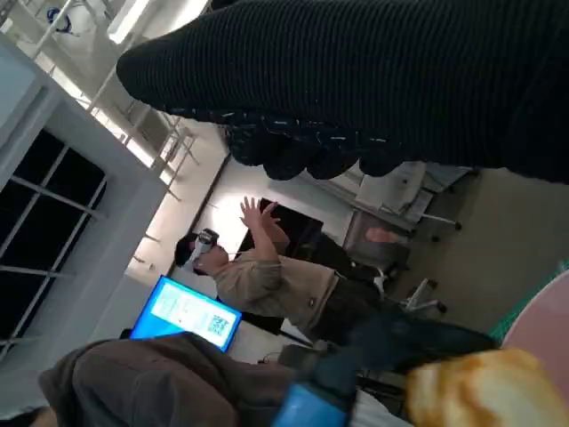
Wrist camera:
(1) distance from camera to the spot at pixel (85, 386) in cm? A rough figure will do.
Solution: That's 52 centimeters.
(2) Is a glove in the frame? Write 1 for yes and 0 for no.
Solution: 1
